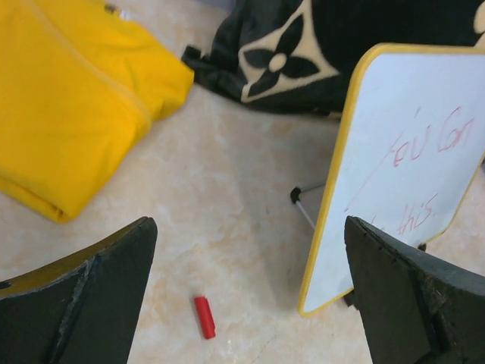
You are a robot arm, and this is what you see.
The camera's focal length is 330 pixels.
Suppose you stand behind the camera facing the same way. Which shoulder, right or left, is the whiteboard at pixel (423,91) farther from?
Answer:
Left
As a diptych made by cutting this image in two, which panel shows the part of the yellow cloth at pixel (21,91), left or right?
Answer:
Left
